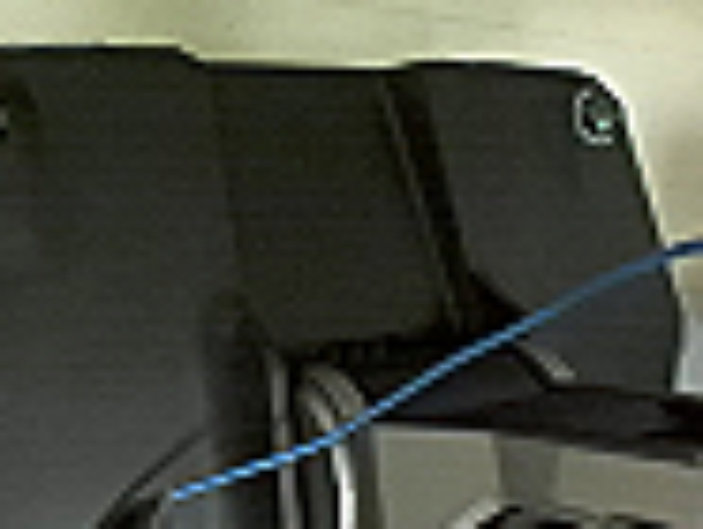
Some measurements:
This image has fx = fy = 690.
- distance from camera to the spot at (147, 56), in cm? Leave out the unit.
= 46.6
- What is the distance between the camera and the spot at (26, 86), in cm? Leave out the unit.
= 42.5
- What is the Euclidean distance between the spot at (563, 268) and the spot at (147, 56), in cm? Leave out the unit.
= 38.0
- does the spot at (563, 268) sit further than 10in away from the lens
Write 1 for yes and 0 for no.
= 1
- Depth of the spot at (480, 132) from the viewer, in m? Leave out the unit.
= 0.596
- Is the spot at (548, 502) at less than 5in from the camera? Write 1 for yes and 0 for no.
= 0
